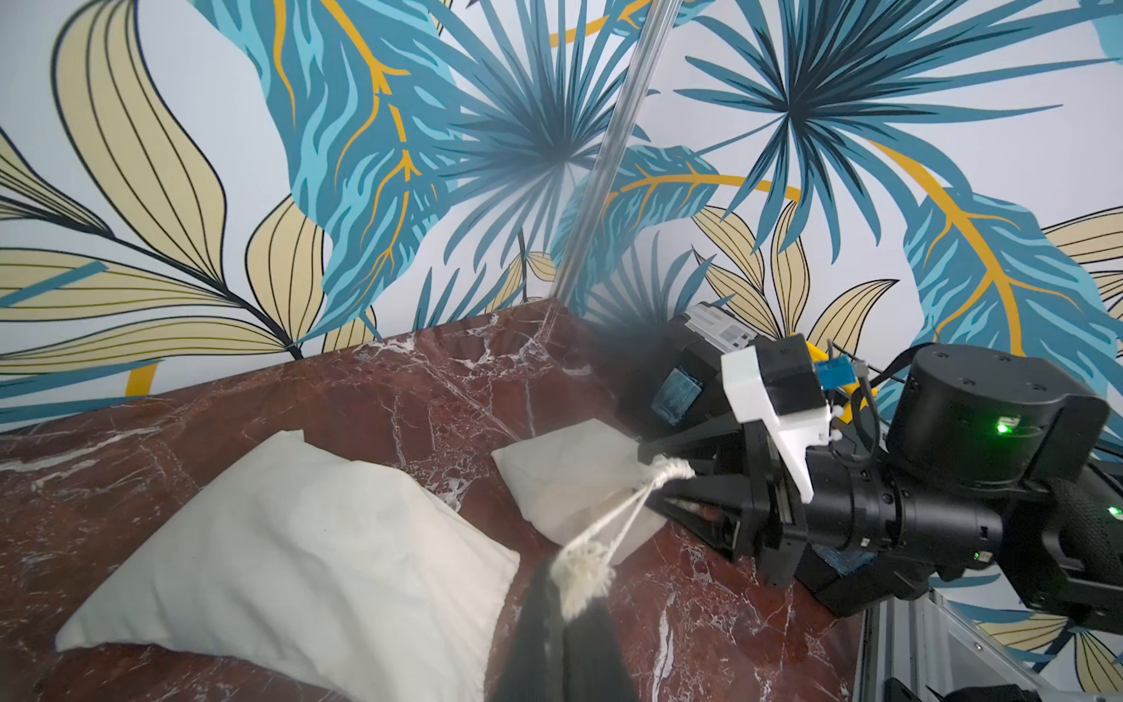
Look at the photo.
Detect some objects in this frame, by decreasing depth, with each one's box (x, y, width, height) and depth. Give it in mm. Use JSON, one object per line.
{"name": "black electronic device", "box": [620, 304, 136, 135], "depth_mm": 556}
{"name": "white fabric bag", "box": [56, 432, 463, 270], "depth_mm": 273}

